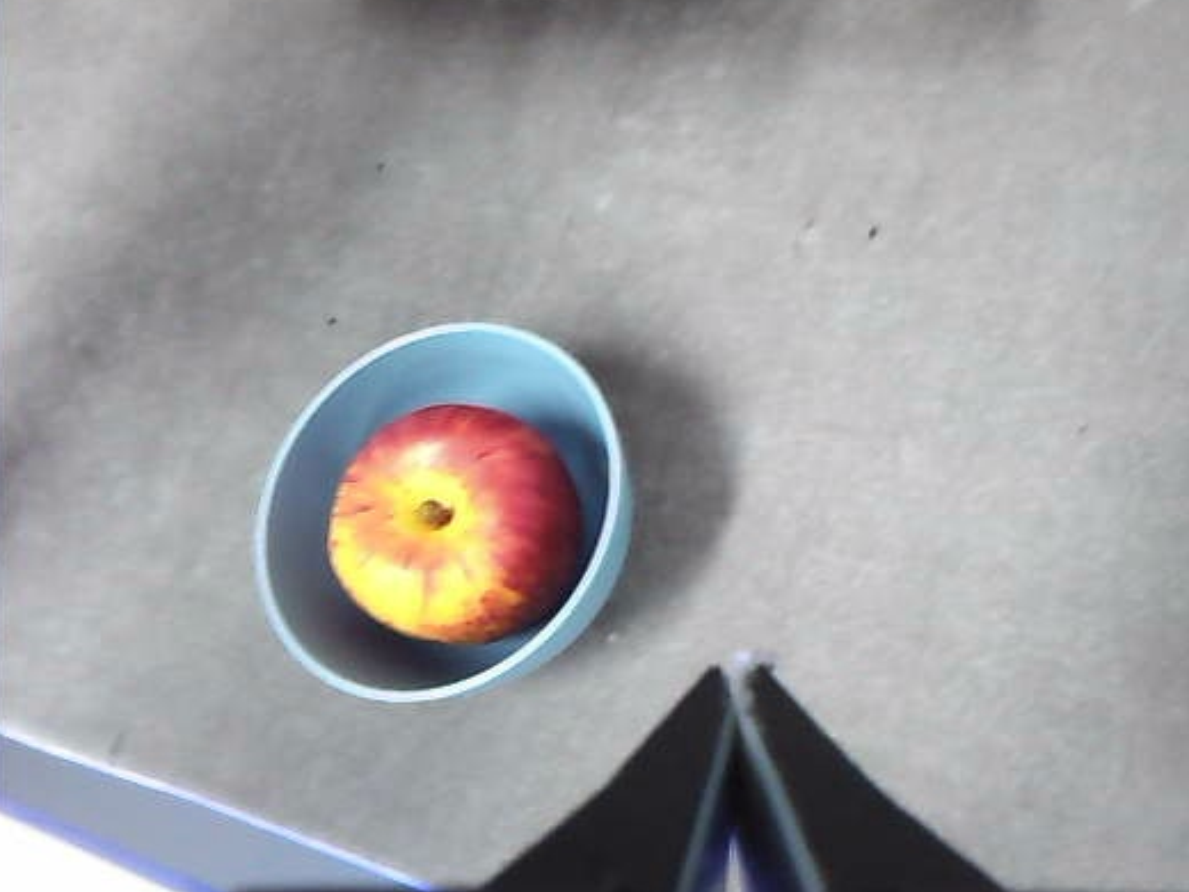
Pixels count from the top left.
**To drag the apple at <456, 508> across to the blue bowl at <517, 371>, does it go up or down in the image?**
up

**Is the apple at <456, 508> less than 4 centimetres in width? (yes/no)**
no

